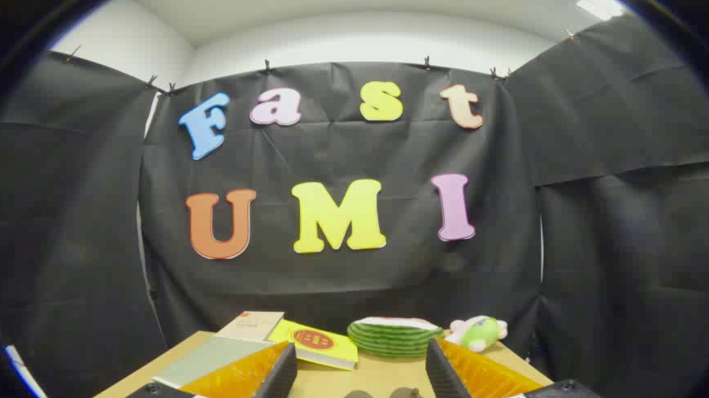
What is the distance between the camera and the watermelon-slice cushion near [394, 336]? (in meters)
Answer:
0.631 meters
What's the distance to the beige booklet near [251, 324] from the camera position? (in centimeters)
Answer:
73.0 centimeters
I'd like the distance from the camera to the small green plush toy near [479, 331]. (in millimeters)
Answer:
568 millimeters
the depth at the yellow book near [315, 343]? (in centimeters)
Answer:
67.2 centimeters
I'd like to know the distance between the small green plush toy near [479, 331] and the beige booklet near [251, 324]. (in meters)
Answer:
0.719 meters
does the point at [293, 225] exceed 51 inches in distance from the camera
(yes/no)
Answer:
No
